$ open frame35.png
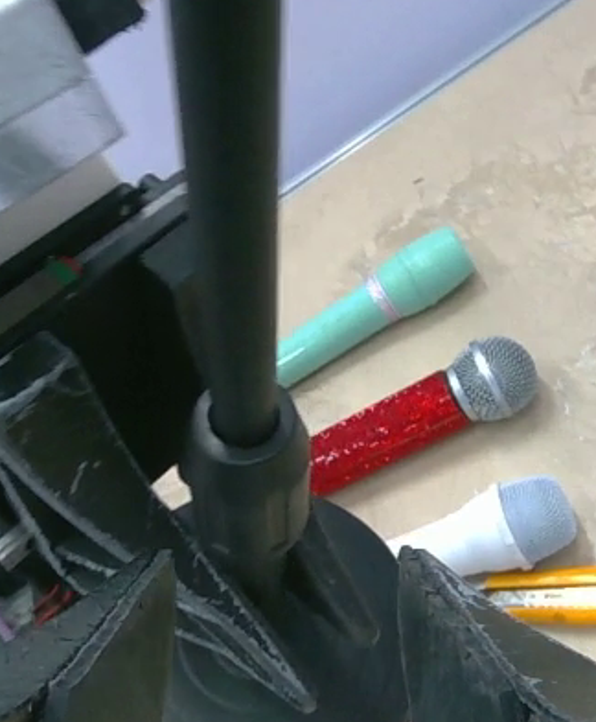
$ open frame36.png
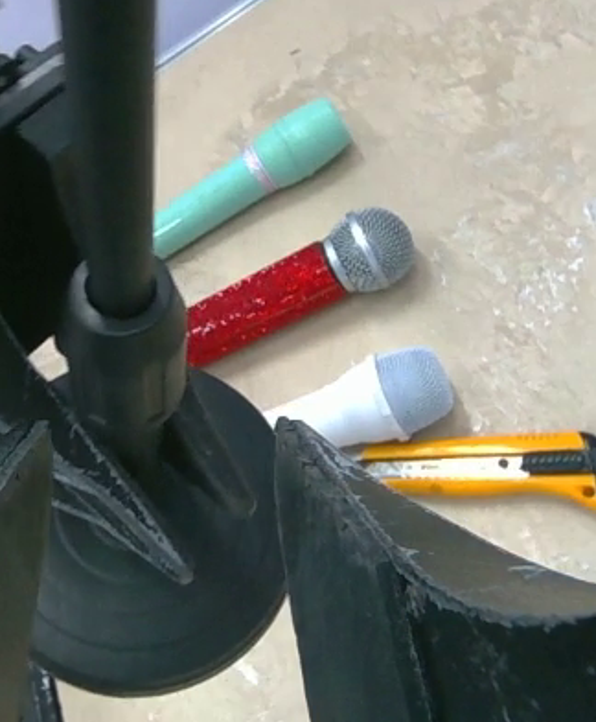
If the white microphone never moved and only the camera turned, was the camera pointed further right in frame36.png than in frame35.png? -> yes
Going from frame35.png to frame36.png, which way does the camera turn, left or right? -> right
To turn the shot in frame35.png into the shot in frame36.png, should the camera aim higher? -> no
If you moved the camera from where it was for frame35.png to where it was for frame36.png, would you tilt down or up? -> down
